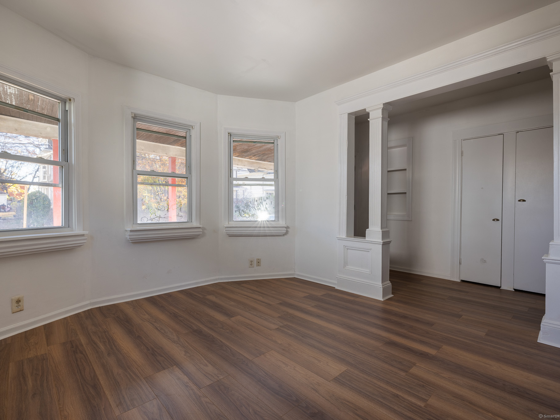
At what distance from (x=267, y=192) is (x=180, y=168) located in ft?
4.50

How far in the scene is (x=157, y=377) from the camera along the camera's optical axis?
1874 millimetres

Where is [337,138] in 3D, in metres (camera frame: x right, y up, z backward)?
(0.80, 1.00, -4.00)

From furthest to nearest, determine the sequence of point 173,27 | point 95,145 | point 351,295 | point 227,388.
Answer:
point 351,295 > point 95,145 > point 173,27 > point 227,388

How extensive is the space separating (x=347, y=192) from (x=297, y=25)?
82.2 inches

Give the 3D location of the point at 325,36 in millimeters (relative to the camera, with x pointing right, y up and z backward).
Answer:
(447, 1724, -2828)

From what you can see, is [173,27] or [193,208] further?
[193,208]

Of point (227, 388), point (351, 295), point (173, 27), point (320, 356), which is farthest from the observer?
point (351, 295)

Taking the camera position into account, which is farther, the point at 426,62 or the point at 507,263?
the point at 507,263

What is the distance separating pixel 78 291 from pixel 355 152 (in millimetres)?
4980

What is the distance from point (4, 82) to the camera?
2.47 metres

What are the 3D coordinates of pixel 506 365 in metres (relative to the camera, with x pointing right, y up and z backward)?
(1.60, -1.10, -2.04)

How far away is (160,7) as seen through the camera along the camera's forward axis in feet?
7.86

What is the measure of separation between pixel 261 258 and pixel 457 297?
267 centimetres

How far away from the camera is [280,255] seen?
179 inches

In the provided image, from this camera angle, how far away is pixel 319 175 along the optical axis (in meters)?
4.26

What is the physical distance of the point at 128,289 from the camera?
340 centimetres

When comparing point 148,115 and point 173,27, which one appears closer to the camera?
point 173,27

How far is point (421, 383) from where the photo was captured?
71.8 inches

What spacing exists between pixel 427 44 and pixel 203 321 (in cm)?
363

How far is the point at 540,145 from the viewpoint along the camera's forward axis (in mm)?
3680

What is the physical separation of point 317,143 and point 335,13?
1.92 m

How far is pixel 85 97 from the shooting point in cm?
305
